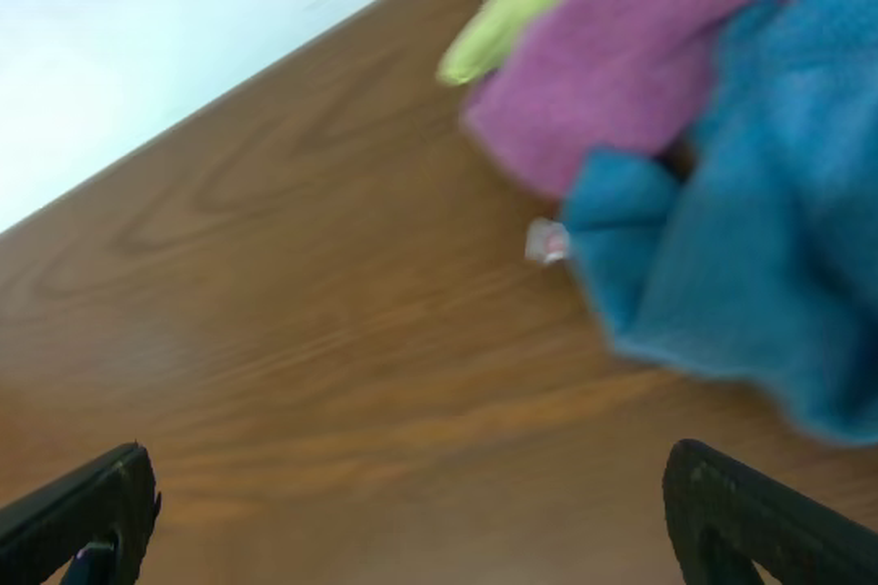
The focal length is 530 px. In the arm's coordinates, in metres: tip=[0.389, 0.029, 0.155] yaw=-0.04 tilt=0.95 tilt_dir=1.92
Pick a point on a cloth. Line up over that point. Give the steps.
Cloth: pixel (751, 267)
Spot straight below the gripper: (578, 508)
Gap right in the image ≈ 0.080 m
Gap up in the image ≈ 0.080 m
Image right, in the arm's axes = (cos(yaw), sin(yaw)) = (cos(-0.04), sin(-0.04)) = (0.999, -0.040)
Image up, in the arm's axes = (-sin(yaw), cos(yaw)) = (0.040, 0.999)
Move = gap right × image right + gap up × image up = 0.080 × (0.999, -0.040) + 0.080 × (0.040, 0.999) = (0.083, 0.077) m
Target = tip + move = (0.389, 0.029) + (0.083, 0.077) = (0.472, 0.106) m
Length of the move = √(0.083² + 0.077²) = 0.113 m
Lined up before the move (within 0.02 m)? 0.113 ≥ 0.02, so no
